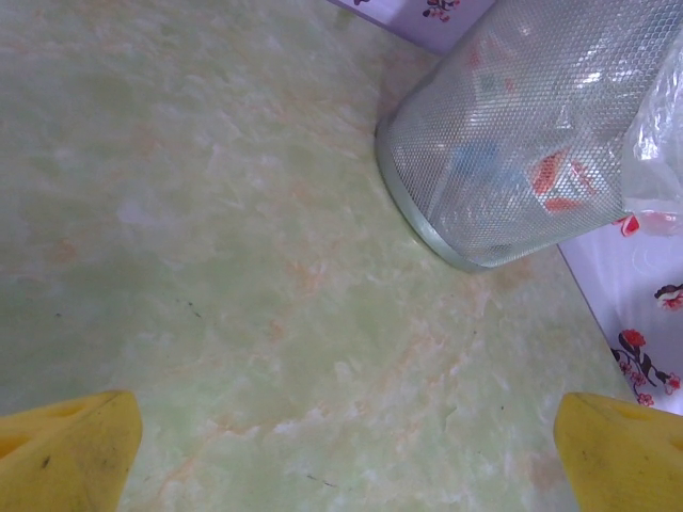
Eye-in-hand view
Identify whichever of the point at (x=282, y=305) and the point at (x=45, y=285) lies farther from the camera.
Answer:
As for the point at (x=282, y=305) and the point at (x=45, y=285), the farther away is the point at (x=282, y=305).
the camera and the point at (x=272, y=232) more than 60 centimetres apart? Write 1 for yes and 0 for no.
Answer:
0
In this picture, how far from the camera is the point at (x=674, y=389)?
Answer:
The camera sees the point at (x=674, y=389) at a depth of 61.0 centimetres.
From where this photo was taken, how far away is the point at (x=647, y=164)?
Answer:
The distance from the camera to the point at (x=647, y=164) is 29.8 centimetres.
